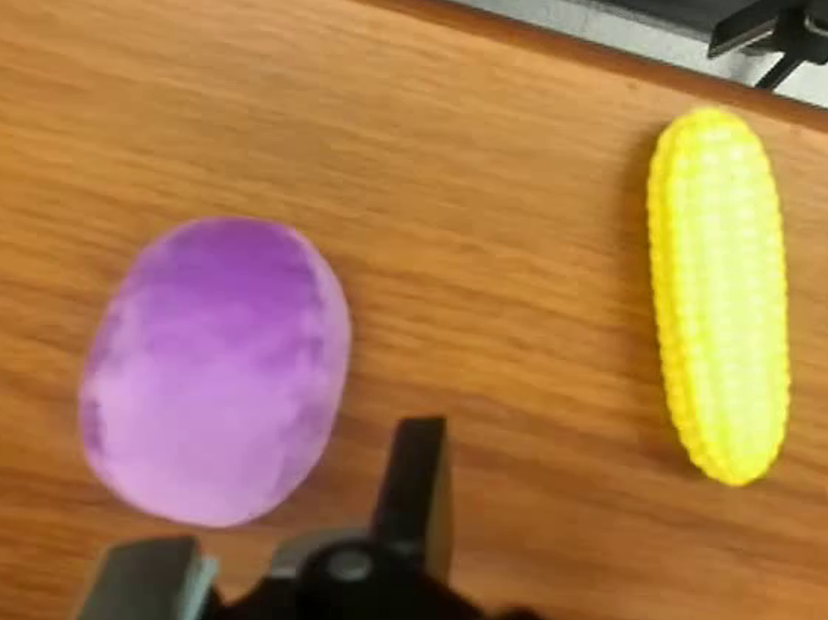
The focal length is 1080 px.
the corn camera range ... 27cm
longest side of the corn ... 10cm
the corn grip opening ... 3cm
